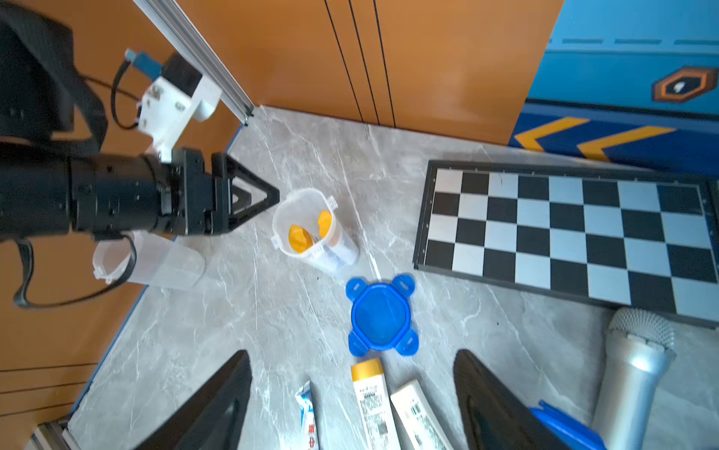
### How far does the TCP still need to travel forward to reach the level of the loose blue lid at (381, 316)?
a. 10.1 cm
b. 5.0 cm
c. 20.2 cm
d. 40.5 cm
c. 20.2 cm

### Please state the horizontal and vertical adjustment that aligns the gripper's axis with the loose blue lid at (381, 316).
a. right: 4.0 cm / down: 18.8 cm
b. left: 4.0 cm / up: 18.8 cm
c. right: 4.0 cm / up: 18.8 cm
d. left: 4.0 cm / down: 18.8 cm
a. right: 4.0 cm / down: 18.8 cm

